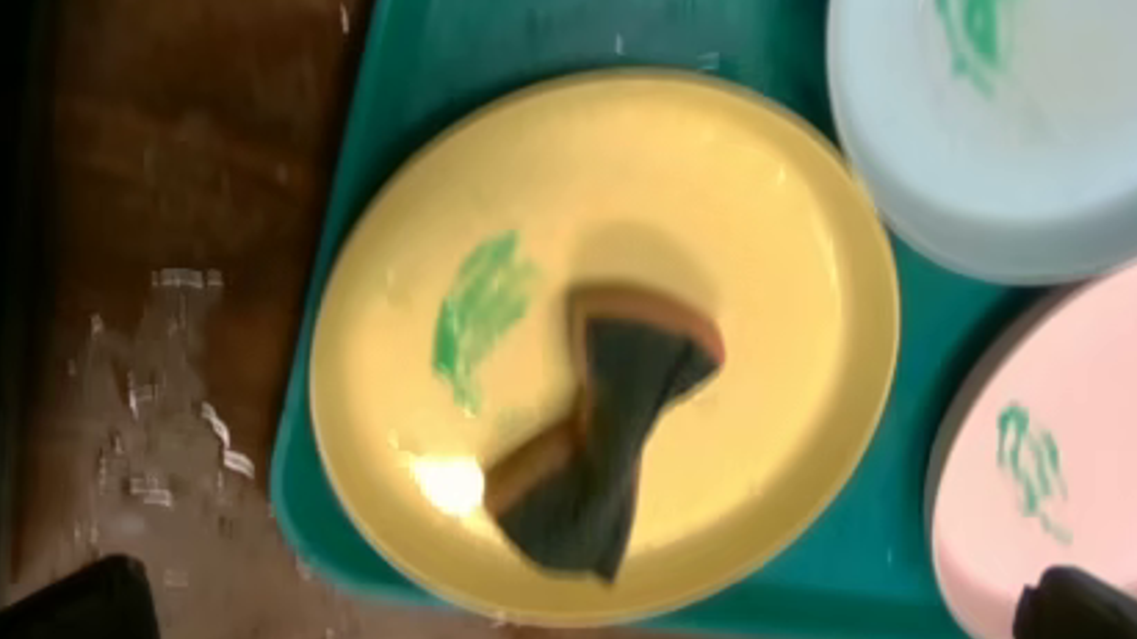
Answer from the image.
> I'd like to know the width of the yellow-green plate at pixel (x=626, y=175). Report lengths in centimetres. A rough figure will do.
I'd estimate 19 cm.
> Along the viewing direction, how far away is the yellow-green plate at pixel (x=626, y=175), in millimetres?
Roughly 272 mm.
